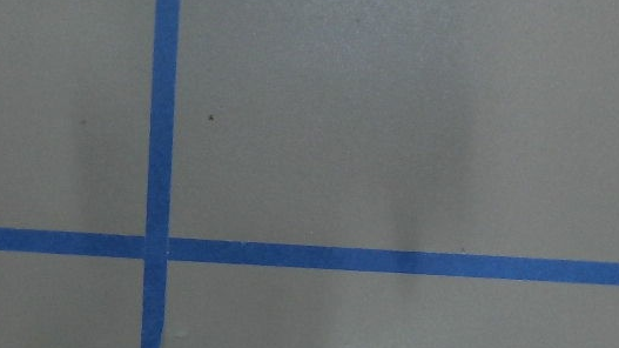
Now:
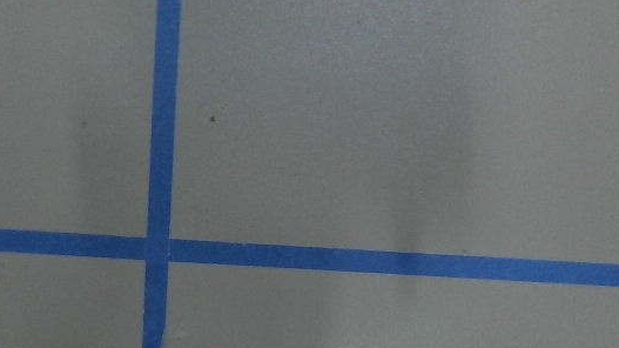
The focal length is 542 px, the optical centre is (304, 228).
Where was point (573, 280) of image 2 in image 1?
[573, 279]
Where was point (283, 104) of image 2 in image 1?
[282, 102]
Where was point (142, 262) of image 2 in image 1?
[141, 261]
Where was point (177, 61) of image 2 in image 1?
[176, 60]
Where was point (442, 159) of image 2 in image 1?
[441, 157]
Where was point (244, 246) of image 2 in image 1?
[243, 245]
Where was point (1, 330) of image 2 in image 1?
[0, 329]
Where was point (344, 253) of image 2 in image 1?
[343, 252]
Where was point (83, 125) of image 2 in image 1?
[82, 123]
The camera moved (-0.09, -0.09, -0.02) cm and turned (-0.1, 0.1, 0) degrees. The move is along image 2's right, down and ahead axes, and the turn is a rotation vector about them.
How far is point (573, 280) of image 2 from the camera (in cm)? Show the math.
In image 1: (573, 279)
Lens distortion: small
Without the rotation = (573, 279) rotated by (0.1, -0.1, 0) degrees = (572, 278)
Disparity in y = 278 - 280 = -2 px, too small to triangulate
Depth: about 25.2 cm
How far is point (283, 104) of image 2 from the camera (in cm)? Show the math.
In image 1: (282, 102)
Lens distortion: small
Without the rotation = (282, 102) rotated by (0.1, -0.1, 0) degrees = (281, 101)
Disparity in y = 101 - 104 = -3 px, too small to triangulate
Depth: about 24.2 cm
